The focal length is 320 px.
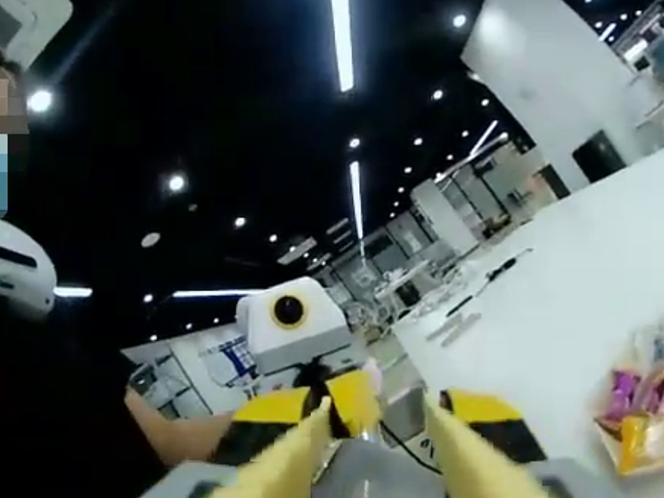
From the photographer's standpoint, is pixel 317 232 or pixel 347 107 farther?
pixel 317 232

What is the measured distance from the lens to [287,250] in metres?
5.329

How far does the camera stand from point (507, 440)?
0.204 feet

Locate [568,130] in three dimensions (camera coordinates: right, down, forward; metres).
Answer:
(2.178, -1.147, 2.249)

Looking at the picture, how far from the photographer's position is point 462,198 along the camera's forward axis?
562.7cm

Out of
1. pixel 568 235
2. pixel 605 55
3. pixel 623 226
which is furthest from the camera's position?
pixel 605 55

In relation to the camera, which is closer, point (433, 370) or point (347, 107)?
point (433, 370)

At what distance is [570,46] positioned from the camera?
1.884 meters

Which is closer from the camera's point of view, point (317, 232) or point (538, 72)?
point (538, 72)

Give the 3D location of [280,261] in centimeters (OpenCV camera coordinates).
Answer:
(-86.5, 20.4, 537.2)

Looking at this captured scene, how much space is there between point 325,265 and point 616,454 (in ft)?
18.757

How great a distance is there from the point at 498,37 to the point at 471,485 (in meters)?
3.454

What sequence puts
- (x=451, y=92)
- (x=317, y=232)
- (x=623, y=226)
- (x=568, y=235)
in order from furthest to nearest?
1. (x=317, y=232)
2. (x=451, y=92)
3. (x=568, y=235)
4. (x=623, y=226)

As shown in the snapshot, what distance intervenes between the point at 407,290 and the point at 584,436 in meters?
5.470

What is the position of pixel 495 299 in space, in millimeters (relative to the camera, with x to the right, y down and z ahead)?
(478, 150, 847)

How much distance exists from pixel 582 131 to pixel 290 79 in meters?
2.654

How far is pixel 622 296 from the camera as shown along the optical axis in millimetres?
347

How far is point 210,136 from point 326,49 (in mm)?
1220

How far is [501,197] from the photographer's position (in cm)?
546.6

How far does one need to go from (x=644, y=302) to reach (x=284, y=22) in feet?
8.053

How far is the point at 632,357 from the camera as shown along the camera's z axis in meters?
0.217

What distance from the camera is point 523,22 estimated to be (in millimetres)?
1970

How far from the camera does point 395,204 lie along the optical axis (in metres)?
6.025
